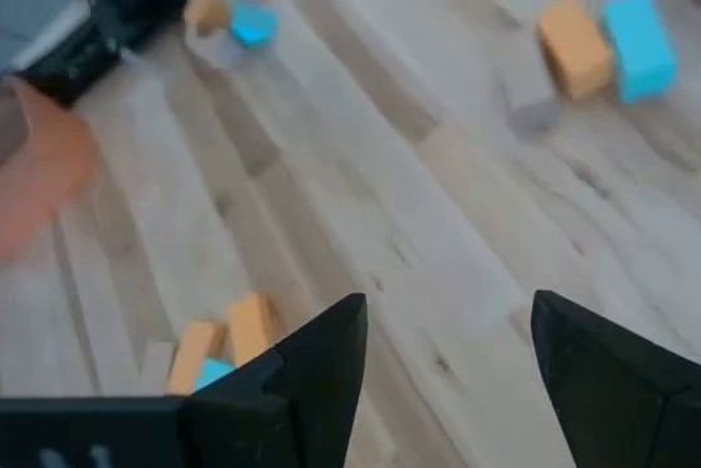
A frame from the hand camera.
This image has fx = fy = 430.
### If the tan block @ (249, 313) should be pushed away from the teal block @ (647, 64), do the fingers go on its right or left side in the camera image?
Right.

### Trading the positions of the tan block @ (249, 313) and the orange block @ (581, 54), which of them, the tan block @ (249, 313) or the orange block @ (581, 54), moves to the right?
The tan block.

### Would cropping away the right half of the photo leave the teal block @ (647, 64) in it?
No.

